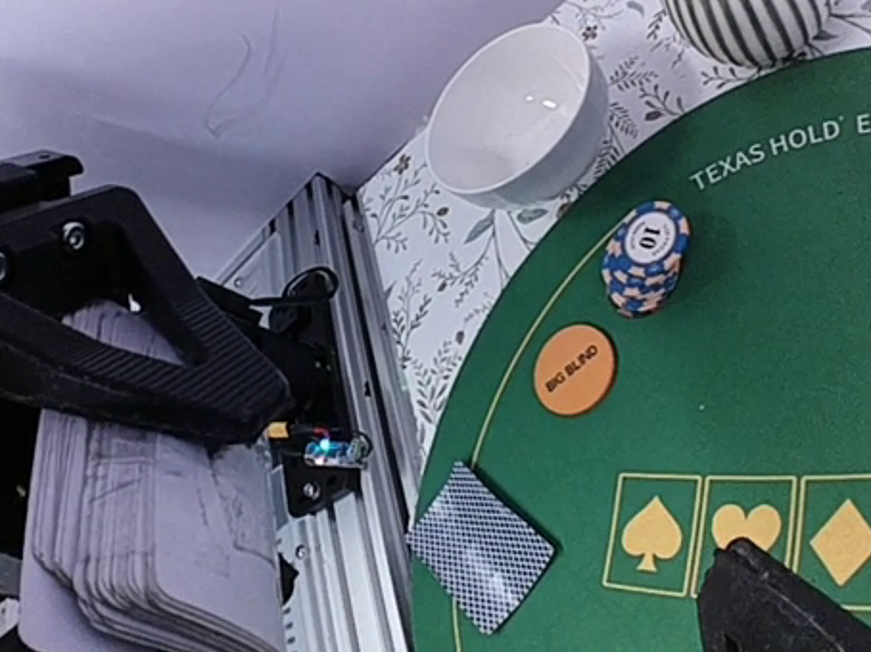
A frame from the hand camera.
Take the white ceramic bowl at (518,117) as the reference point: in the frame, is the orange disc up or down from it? down
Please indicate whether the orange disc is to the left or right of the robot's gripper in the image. right
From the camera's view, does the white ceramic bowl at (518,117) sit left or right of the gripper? right
